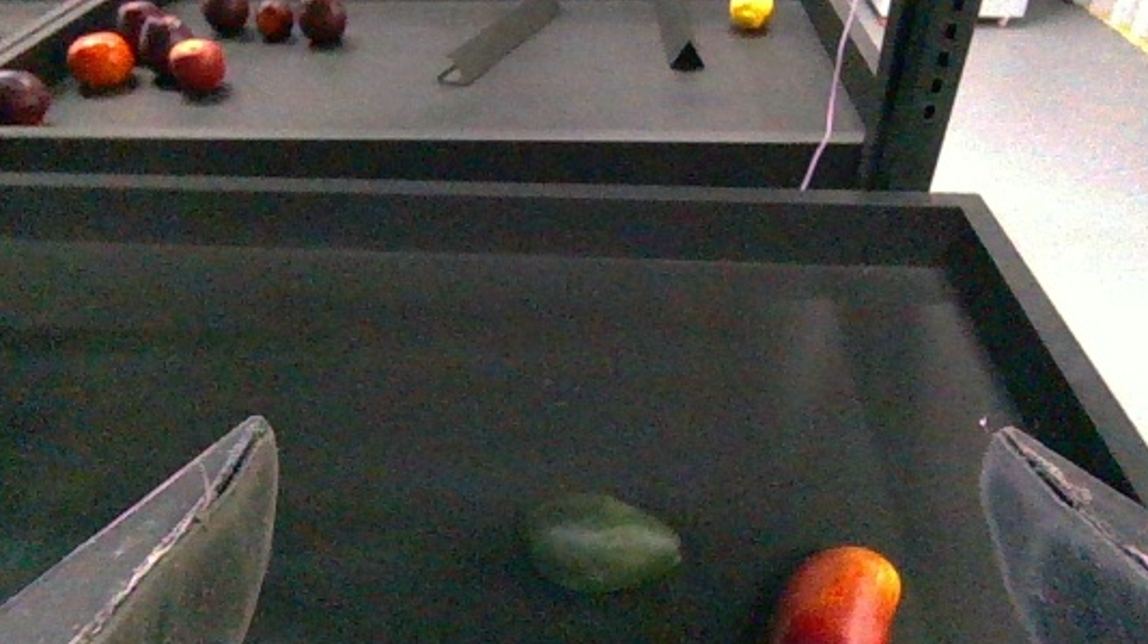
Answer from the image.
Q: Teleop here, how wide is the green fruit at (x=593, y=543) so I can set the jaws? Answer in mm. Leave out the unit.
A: 56
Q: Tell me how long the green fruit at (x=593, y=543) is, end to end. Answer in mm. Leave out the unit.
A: 93
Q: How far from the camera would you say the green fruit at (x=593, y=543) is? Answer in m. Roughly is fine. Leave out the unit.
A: 0.52
